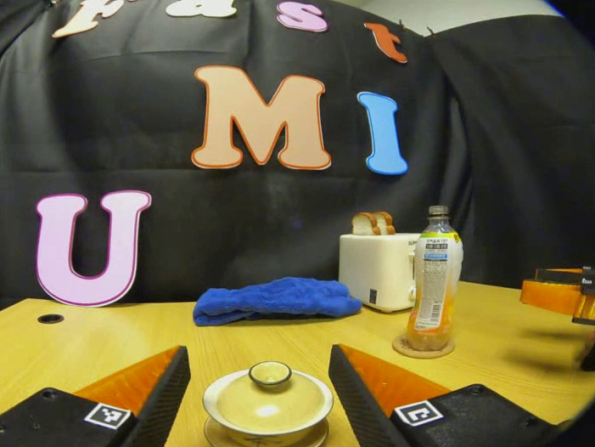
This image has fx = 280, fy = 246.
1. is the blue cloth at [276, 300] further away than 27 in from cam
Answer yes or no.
No
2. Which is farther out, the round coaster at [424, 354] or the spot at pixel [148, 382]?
The round coaster at [424, 354] is the more distant one.
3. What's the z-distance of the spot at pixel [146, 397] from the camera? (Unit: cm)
Maybe 7.5 cm.
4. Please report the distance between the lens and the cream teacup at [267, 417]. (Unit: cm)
About 11.1 cm from the camera.
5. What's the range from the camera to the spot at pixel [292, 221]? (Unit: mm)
Roughly 681 mm from the viewpoint.
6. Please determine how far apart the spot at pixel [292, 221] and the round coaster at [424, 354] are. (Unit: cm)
Roughly 47.7 cm.
